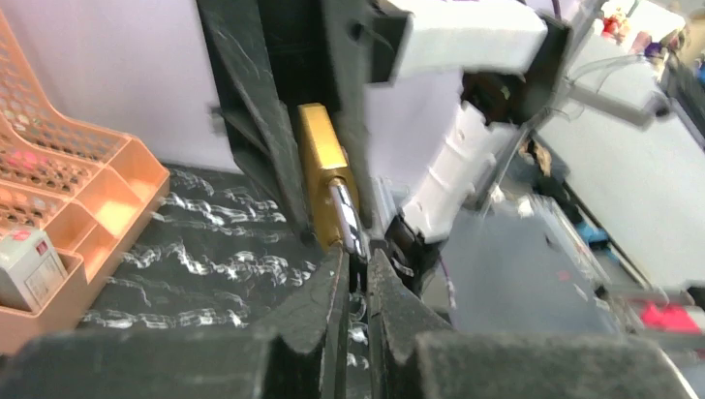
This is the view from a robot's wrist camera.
[request] Camera-to-point at [413, 251] range, in centimeters? Leave out the unit.
[reply] 60.5
[request] Camera-to-point at [673, 156] range, in centimeters? Leave out the unit.
[reply] 220.1
[request] Camera-to-point at [620, 53] range, in centimeters? Leave out the unit.
[reply] 279.0
[request] Camera-to-point at [253, 55] range, in centimeters? Leave out the unit.
[reply] 16.7
[request] Camera-to-point at [661, 281] range, in centimeters? Leave out the unit.
[reply] 217.0
[request] Camera-to-point at [411, 57] range, in centimeters? Leave out the unit.
[reply] 33.6
[request] Estimate the camera's range to the point at [45, 162]. (in centimeters) Leave out the unit.
[reply] 60.9
[request] Not the pixel distance, the real one: how far is the point at [661, 281] from the point at [253, 55], in centimeters? Leave out the unit.
[reply] 267.4
